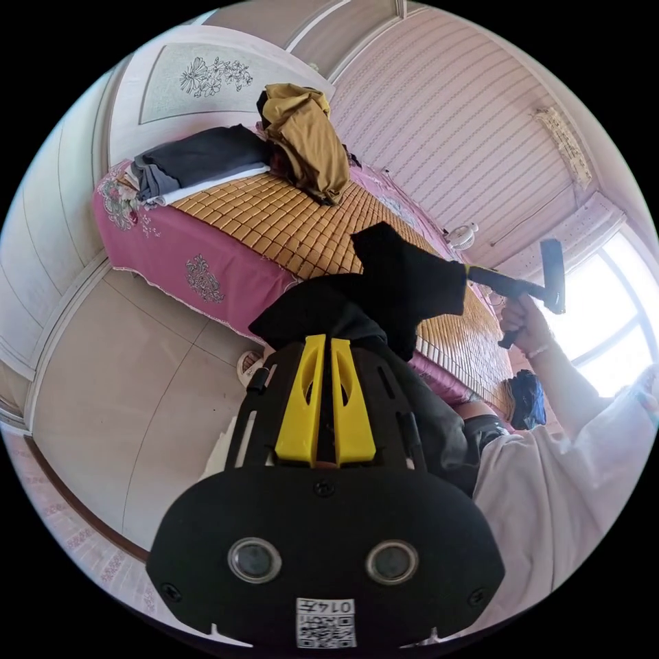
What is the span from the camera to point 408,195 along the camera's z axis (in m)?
1.524

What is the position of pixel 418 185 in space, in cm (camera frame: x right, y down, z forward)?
(91.3, -157.3, 152.8)

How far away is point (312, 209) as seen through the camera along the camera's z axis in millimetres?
454

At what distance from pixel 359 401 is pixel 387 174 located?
2262 millimetres

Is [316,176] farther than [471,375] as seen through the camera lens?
No

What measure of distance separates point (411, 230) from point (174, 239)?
1.039 m

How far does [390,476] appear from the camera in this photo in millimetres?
48

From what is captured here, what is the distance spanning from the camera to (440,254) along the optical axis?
3.331 feet

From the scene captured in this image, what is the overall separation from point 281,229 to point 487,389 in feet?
2.925

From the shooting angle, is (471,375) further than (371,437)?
Yes

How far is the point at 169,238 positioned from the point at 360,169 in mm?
1398

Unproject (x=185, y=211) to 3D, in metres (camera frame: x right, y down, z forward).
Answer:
(-0.283, -0.243, 0.262)

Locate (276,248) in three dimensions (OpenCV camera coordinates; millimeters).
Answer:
(-102, -164, 334)

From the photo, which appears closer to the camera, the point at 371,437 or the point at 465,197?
the point at 371,437

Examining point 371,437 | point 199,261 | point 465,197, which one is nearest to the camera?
point 371,437

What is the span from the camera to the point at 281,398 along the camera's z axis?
3.10 inches

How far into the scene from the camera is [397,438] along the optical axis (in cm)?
6.4

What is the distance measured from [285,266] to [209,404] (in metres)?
0.559

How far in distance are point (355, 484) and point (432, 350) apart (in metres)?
0.496

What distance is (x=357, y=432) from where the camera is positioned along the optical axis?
67 mm

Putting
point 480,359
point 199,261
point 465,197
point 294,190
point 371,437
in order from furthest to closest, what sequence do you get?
point 465,197 > point 480,359 > point 294,190 > point 199,261 > point 371,437

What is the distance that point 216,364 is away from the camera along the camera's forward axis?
2.105 ft

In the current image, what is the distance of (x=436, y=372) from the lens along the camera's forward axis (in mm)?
481
